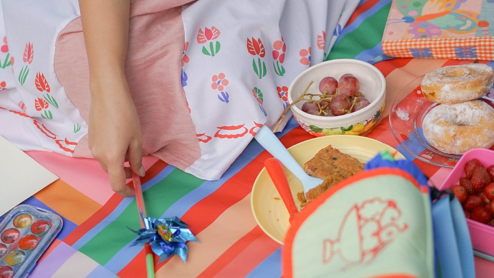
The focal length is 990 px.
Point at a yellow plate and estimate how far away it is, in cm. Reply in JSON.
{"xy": [301, 154], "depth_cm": 131.0}
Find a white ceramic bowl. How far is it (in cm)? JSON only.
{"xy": [348, 120], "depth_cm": 130.9}
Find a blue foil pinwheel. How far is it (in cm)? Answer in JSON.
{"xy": [164, 236], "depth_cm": 128.4}
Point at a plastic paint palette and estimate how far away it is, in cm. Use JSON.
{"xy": [0, 265], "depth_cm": 132.1}
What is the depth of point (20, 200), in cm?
141.1
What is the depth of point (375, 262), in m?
0.968
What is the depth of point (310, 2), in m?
1.467
